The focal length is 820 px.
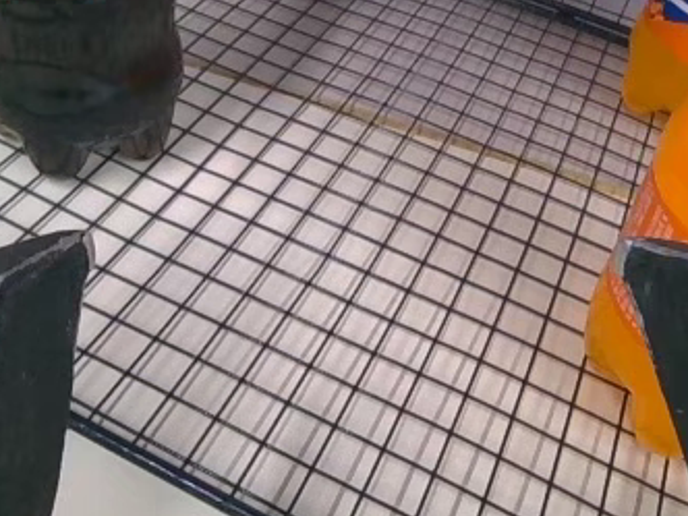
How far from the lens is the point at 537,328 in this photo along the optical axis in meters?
0.24

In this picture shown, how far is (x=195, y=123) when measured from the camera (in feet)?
0.92

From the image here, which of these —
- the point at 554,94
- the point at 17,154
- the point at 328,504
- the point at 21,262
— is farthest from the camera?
the point at 554,94

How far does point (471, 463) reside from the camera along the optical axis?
0.21 meters

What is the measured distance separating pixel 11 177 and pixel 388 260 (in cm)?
12.0

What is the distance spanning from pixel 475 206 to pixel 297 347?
0.09m

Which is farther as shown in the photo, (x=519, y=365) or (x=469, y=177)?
(x=469, y=177)

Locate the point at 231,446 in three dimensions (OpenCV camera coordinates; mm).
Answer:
(-27, 45, 200)

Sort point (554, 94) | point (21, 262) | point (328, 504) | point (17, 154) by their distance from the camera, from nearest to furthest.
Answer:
point (21, 262), point (328, 504), point (17, 154), point (554, 94)

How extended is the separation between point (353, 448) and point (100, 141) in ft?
0.38

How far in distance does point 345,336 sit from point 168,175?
0.265 ft

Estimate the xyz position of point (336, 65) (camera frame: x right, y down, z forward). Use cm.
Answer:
(-0.3, -7.5, 31.7)

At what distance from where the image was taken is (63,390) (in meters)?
0.09

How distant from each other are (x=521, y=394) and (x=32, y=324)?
0.17m

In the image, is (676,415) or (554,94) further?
(554,94)

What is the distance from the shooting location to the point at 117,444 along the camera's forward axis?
0.20m

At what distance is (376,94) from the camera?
308mm

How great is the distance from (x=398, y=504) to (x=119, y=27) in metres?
0.14

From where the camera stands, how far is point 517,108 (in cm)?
31.6

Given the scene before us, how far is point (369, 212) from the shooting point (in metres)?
0.26

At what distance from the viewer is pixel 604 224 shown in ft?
0.91

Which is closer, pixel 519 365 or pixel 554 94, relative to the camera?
pixel 519 365

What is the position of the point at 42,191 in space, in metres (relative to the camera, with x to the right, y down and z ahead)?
(-0.093, -0.020, 0.247)
